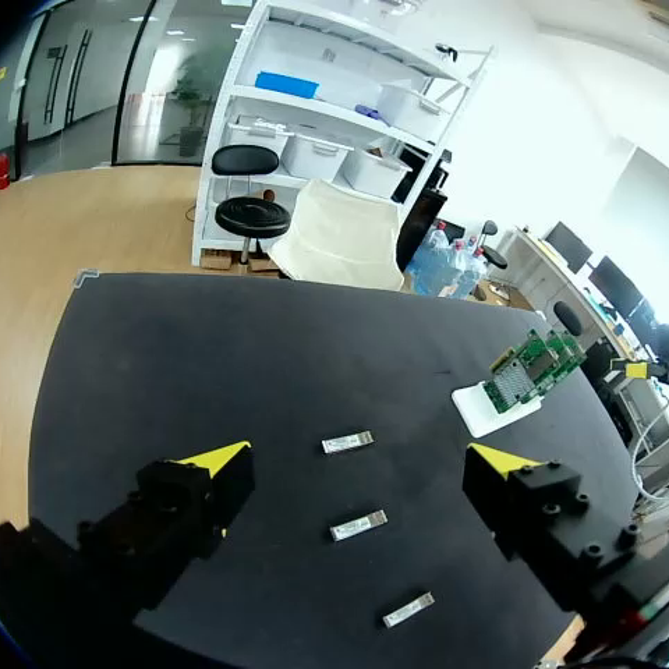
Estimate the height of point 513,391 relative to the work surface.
Its height is 2.8 inches.
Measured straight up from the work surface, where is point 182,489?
It's 7.4 inches up.
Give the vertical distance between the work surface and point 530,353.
It's 4.9 inches up.
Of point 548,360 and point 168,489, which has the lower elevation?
Point 548,360 is lower.
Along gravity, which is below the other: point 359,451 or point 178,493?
Point 359,451 is lower.
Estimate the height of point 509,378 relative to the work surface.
Its height is 3.1 inches.
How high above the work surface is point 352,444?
Its height is 0.0 inches.
